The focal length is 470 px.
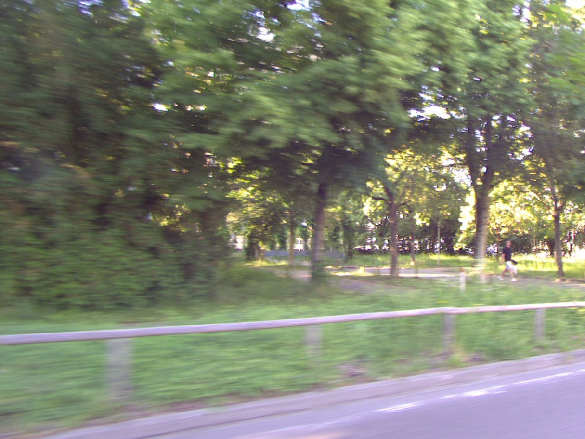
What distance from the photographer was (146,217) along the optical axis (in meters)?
11.3

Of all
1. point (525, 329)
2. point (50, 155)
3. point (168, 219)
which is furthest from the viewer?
point (168, 219)

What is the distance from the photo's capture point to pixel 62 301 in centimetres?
964

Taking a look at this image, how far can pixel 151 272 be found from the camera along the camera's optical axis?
10.4 meters

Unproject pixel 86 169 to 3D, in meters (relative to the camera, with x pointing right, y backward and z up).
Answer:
(-4.52, -11.39, 1.05)

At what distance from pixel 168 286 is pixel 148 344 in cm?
478

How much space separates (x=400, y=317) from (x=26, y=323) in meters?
6.61

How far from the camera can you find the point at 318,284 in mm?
12702

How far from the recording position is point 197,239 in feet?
38.0

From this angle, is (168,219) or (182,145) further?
(168,219)

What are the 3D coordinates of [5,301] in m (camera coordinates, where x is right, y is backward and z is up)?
(-5.10, -9.25, -1.44)

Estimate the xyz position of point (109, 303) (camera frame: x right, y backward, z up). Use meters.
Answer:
(-3.67, -10.18, -1.66)

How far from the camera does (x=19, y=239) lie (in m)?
9.54

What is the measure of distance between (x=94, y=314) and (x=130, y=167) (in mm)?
2896

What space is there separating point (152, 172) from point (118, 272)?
214cm

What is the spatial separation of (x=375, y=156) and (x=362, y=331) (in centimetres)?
431

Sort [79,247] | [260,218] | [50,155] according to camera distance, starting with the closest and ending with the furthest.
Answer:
[79,247] < [50,155] < [260,218]

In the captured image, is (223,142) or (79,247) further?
(79,247)

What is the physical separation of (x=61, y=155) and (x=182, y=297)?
11.8 ft

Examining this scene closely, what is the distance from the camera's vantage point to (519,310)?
22.1ft

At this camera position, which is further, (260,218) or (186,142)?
(260,218)

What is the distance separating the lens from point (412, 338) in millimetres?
6776

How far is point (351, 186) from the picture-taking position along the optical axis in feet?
39.7
